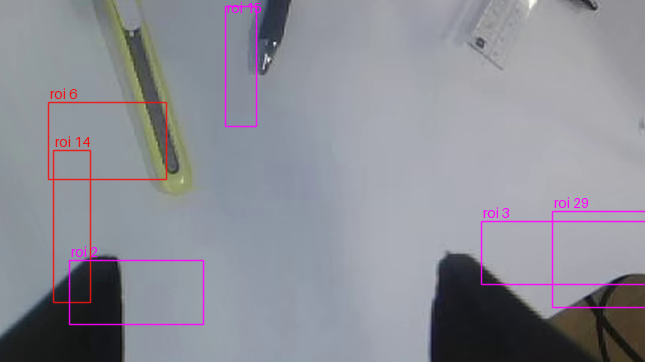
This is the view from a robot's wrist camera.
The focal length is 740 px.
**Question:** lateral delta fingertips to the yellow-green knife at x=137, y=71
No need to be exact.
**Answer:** Left 6 cm.

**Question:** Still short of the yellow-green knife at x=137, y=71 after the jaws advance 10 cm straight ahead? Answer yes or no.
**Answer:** Yes.

